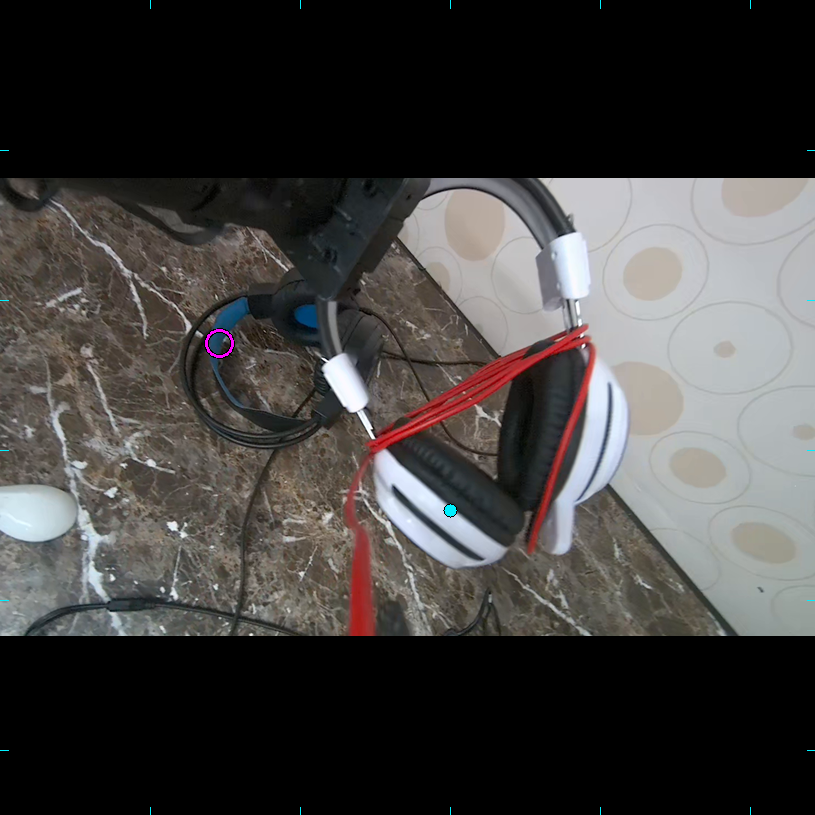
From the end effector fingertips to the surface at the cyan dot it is 4.4 inches.
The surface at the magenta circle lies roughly 15.1 inches from the fingertips.
